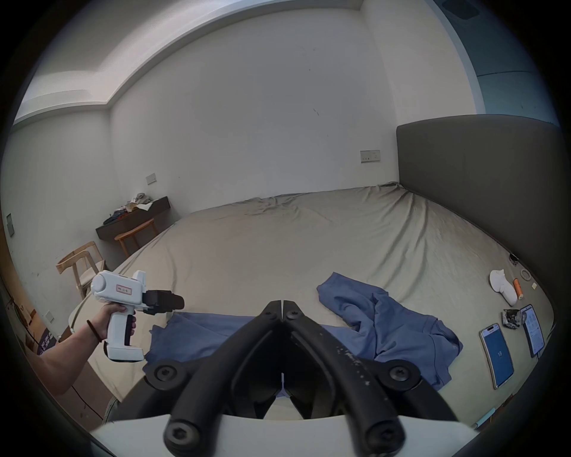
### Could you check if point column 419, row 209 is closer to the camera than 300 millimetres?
No

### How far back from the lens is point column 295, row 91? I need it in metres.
Point column 295, row 91 sits about 1.031 metres away.

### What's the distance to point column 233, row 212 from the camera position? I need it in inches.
Somewhere near 47.9 inches.

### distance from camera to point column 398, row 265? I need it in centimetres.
I'd estimate 41.4 centimetres.

